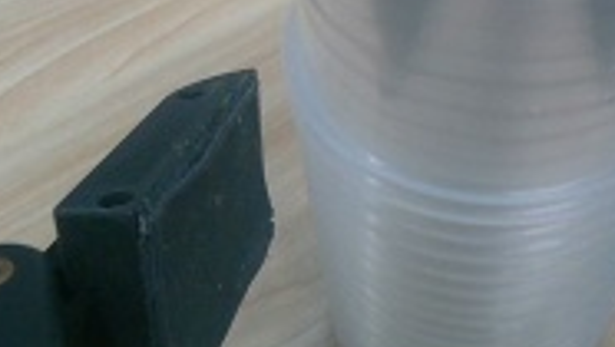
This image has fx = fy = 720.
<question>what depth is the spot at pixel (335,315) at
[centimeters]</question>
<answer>Approximately 17.0 centimeters.</answer>
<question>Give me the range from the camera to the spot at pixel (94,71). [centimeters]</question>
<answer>Approximately 26.5 centimeters.</answer>
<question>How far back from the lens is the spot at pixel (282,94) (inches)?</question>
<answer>Approximately 9.8 inches.</answer>
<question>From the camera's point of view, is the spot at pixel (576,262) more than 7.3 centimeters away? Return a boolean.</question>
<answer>True</answer>
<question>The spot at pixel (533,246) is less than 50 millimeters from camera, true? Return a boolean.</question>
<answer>False</answer>
